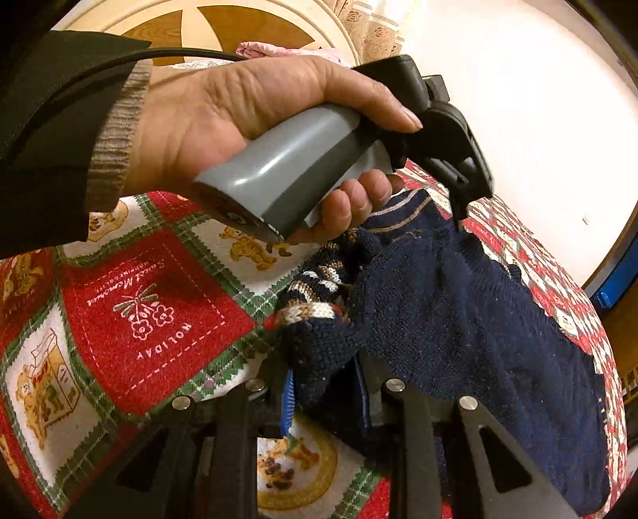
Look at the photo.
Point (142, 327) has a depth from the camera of 9.6 cm.
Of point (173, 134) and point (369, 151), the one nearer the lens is point (173, 134).
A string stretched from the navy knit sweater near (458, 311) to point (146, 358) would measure 18.2 cm.
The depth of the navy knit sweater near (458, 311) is 14.4 cm.
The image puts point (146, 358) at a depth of 8.7 cm.
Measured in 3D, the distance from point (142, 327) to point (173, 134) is 9.0 cm.
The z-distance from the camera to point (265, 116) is 8.0 cm.
